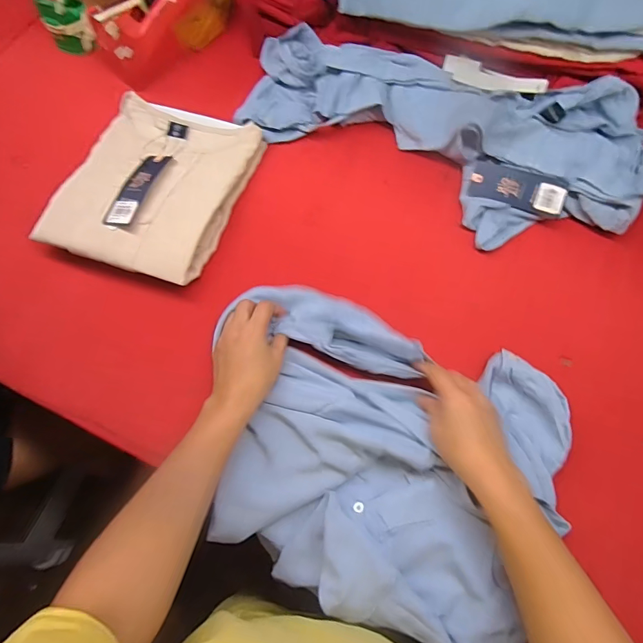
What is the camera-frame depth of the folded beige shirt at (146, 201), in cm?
53.8
